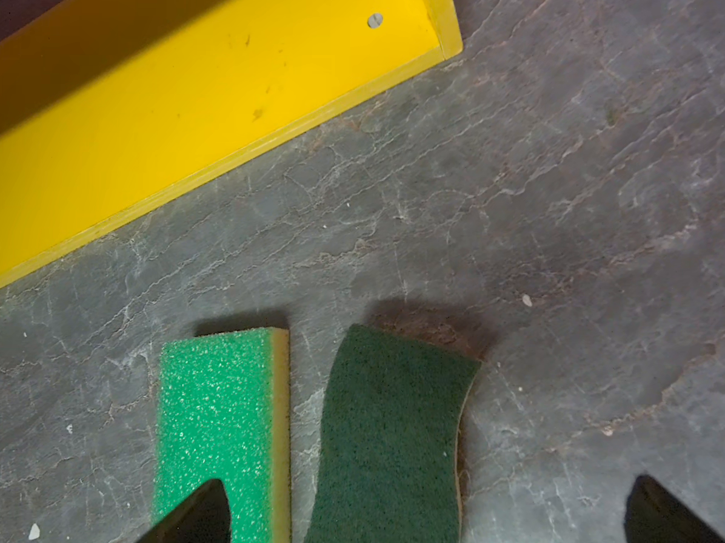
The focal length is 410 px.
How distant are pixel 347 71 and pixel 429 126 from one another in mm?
60

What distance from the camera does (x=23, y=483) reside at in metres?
0.296

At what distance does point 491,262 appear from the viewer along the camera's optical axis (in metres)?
0.203

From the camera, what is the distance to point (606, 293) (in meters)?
0.178

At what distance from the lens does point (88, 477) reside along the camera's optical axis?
27.7cm

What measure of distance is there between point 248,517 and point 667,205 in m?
0.245

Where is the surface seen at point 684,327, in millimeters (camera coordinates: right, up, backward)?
(144, -23, -163)

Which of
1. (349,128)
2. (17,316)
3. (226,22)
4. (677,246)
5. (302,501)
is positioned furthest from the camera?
(17,316)

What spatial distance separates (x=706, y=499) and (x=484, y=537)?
94 mm

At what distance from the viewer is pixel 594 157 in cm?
19.2

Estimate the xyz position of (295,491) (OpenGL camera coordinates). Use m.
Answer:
(-0.033, -0.108, -0.221)

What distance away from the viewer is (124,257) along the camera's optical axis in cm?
30.3

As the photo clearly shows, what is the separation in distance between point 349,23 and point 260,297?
16.5 centimetres

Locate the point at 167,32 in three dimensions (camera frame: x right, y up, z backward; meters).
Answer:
(-0.135, 0.159, -0.314)

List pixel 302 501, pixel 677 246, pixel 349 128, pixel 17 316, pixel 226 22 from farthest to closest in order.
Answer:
1. pixel 17 316
2. pixel 226 22
3. pixel 349 128
4. pixel 302 501
5. pixel 677 246

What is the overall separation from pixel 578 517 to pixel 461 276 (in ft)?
0.376

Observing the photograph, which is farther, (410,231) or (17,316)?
(17,316)

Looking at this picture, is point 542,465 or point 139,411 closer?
point 542,465

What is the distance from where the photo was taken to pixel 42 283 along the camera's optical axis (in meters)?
0.330

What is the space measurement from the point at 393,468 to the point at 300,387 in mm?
75

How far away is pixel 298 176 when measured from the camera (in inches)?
10.28

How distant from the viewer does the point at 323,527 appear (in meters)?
0.186

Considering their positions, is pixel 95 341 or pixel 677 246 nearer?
pixel 677 246
